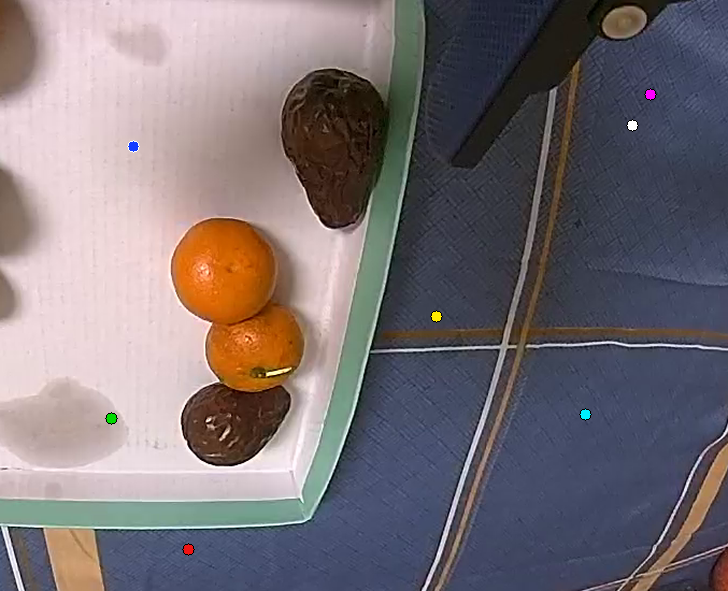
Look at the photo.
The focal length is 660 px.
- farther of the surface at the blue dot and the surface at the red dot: The surface at the red dot.
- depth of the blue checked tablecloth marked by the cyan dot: 13.5 inches.
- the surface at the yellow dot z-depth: 11.0 inches.
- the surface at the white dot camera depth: 10.2 inches.
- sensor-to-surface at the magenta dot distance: 10.0 inches.
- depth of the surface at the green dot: 10.1 inches.
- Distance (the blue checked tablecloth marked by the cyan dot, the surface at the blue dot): 10.5 inches.
